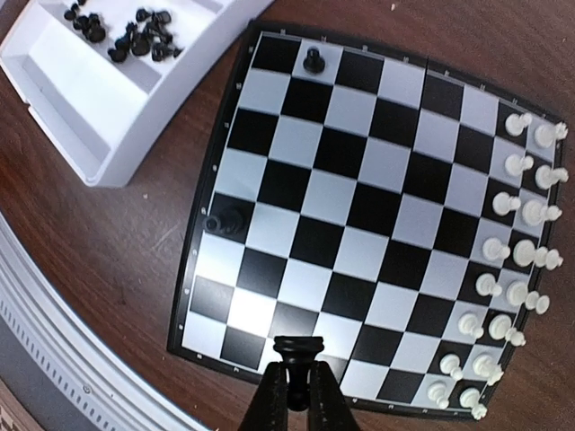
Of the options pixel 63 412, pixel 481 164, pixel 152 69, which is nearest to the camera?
pixel 481 164

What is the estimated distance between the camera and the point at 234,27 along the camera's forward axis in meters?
0.209

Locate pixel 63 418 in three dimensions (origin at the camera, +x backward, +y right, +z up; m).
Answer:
(-0.257, -0.301, -0.270)

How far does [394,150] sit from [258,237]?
11.2cm

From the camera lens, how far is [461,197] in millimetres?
194

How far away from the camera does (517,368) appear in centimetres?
20.4

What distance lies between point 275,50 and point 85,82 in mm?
198

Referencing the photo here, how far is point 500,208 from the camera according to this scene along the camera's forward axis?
0.187 metres

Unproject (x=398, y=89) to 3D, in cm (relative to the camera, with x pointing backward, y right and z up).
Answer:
(-19.7, 7.6, 8.9)

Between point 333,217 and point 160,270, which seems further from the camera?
point 160,270

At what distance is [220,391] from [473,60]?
361 mm

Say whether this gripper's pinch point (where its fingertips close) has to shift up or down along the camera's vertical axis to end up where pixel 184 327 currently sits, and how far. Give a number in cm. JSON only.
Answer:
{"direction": "down", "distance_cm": 3.5}

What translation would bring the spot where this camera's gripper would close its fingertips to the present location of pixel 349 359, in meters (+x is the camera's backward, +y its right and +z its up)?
(-0.113, 0.041, -0.053)

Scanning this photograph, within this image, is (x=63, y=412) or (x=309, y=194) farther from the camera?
(x=63, y=412)

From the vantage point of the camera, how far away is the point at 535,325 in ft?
0.662

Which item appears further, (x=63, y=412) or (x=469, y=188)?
(x=63, y=412)

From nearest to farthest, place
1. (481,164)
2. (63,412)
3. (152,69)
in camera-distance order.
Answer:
1. (481,164)
2. (152,69)
3. (63,412)

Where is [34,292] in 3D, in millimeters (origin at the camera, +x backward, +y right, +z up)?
(-256, -296, -91)

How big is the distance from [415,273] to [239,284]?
0.125 meters

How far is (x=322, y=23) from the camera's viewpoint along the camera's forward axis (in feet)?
0.713

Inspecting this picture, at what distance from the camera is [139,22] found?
0.227 metres

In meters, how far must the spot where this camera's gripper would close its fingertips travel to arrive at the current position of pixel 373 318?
0.125

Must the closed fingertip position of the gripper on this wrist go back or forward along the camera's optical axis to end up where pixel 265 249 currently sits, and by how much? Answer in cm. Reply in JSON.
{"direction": "forward", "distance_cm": 11.8}

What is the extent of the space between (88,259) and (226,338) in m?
0.157

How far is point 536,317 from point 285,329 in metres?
0.226

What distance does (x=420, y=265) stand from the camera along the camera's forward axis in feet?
0.650

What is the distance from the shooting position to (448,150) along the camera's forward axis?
0.637 ft
